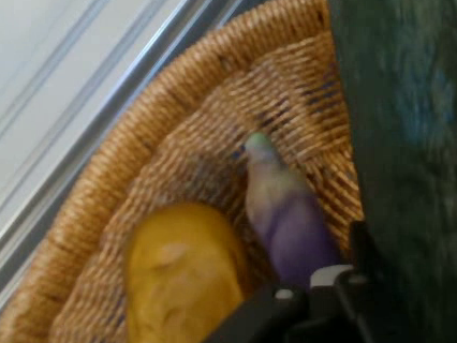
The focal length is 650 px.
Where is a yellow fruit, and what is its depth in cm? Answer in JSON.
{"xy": [185, 262], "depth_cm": 24.6}
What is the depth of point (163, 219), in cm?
25.4
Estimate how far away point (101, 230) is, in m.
0.264
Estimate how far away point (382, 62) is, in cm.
13.9
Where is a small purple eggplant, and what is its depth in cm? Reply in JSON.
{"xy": [282, 208], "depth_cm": 26.8}
